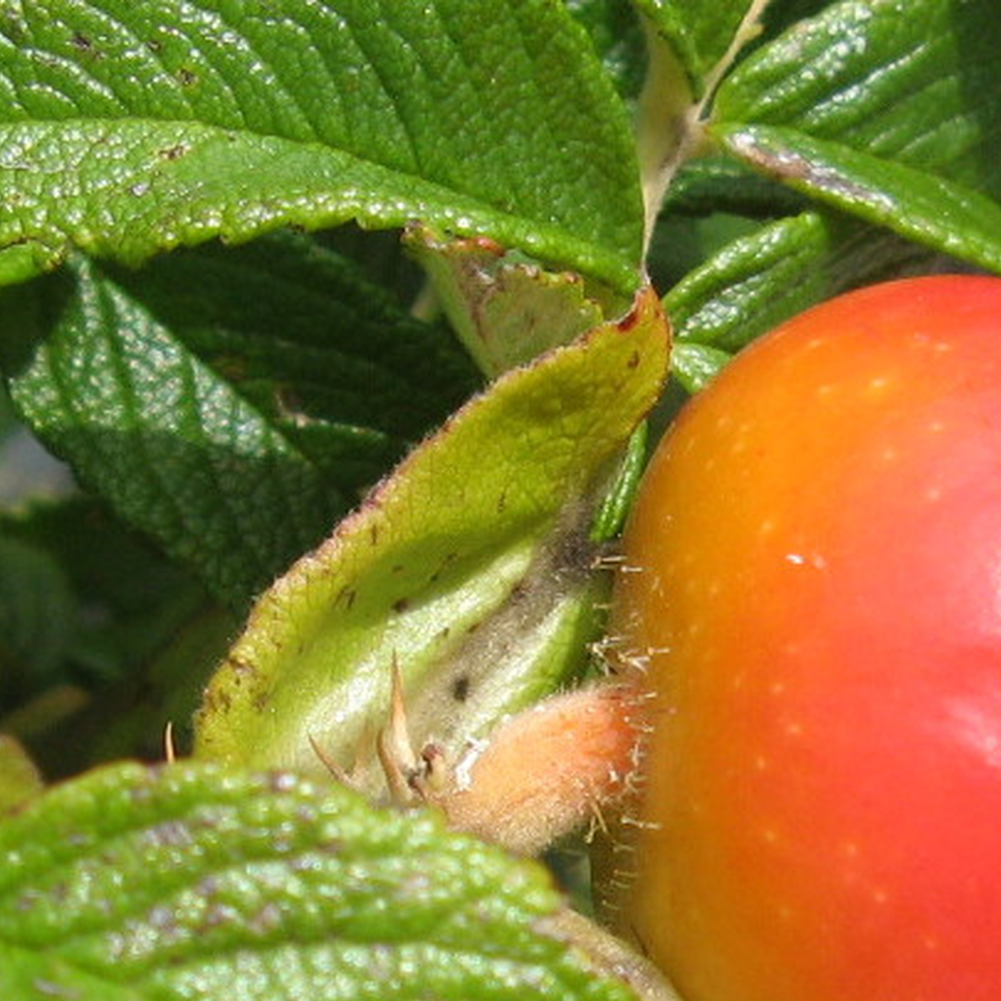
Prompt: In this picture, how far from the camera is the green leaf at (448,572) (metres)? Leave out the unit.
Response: 0.080

